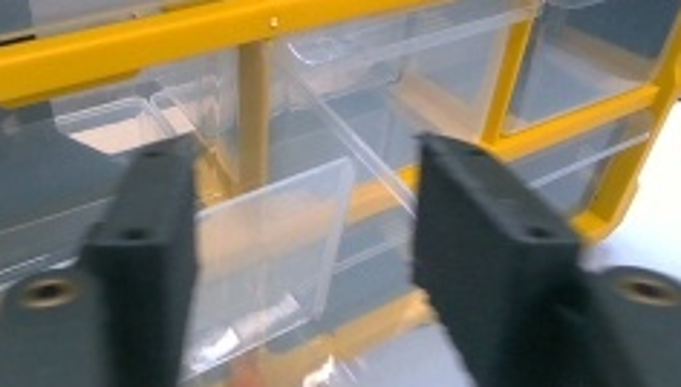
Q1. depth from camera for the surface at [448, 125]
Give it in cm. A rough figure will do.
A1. 28 cm

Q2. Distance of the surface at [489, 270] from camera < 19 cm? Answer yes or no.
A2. yes

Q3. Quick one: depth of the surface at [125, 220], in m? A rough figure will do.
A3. 0.08 m

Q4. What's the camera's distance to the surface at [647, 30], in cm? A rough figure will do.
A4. 32 cm

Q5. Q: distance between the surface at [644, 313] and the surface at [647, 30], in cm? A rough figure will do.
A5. 30 cm

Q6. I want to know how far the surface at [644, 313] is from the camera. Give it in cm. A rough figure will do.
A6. 7 cm

